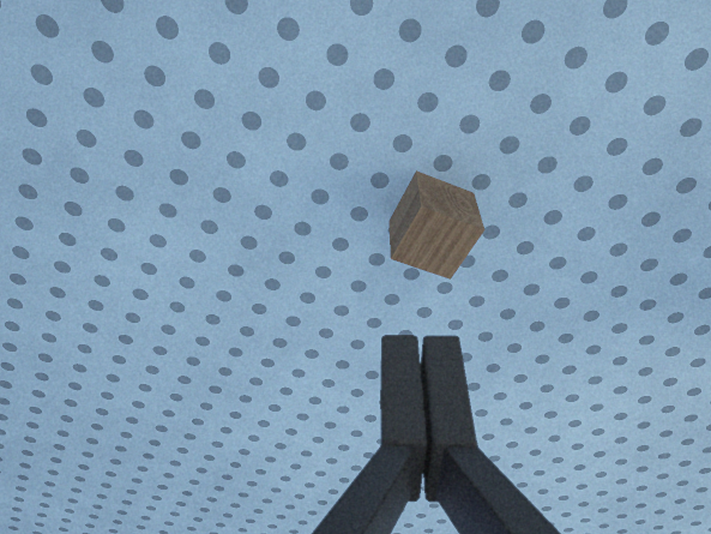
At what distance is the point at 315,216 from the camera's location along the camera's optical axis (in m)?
0.253

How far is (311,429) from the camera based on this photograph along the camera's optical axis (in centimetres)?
36.9

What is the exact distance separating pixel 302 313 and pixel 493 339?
0.113 m

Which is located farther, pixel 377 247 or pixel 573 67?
pixel 377 247

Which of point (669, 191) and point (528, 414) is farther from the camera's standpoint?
point (528, 414)

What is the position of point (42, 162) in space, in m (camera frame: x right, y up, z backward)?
(-0.145, 0.048, -0.238)

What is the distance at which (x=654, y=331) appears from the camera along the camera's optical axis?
0.298 meters

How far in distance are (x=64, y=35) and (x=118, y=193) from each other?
0.072 metres

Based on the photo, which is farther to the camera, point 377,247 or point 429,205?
point 377,247

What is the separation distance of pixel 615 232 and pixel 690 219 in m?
0.034

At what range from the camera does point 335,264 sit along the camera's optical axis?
0.893 feet

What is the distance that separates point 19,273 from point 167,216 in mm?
98

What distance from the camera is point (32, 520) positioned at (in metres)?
0.472

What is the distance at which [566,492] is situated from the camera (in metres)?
0.416

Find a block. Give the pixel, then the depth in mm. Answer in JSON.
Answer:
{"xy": [434, 226], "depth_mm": 218}

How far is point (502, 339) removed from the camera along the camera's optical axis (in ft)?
1.000

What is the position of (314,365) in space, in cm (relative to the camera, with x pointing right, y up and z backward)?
(-2.6, -6.2, -32.4)

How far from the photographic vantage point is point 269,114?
220 millimetres
